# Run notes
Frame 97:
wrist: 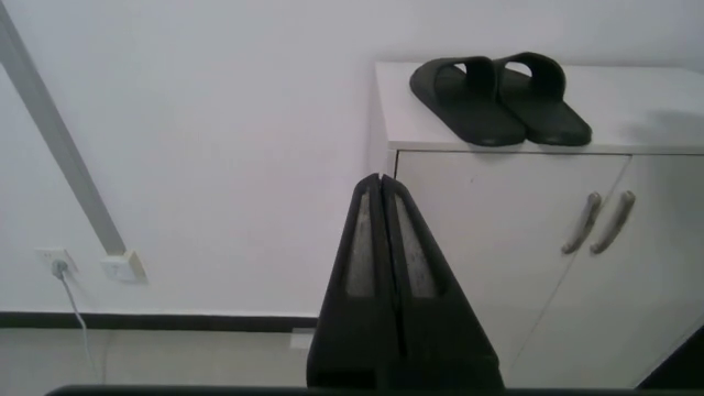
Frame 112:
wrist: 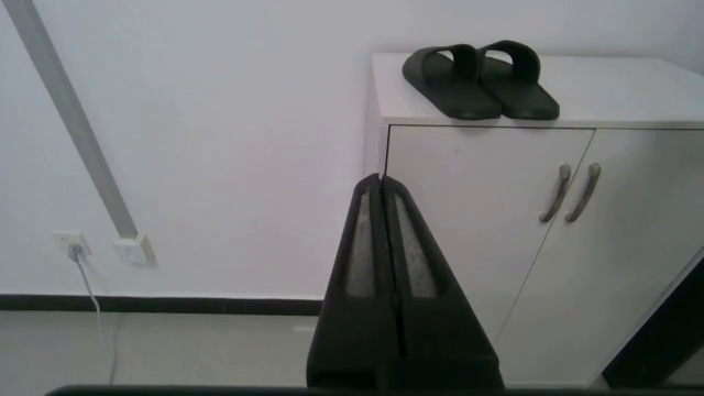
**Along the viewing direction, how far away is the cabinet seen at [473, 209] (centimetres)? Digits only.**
41.0

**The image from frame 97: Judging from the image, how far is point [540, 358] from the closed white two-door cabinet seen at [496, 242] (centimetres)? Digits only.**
27.4

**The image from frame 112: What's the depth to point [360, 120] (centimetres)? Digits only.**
59.3

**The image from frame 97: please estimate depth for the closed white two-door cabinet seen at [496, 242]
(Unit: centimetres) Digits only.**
36.9

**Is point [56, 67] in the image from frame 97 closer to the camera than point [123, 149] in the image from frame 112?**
Yes.

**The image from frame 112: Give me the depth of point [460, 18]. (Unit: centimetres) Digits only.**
51.8

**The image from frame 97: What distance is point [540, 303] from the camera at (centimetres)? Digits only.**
43.7

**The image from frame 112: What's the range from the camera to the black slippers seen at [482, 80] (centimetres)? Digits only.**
39.2

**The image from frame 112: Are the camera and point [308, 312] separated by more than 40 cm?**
Yes.

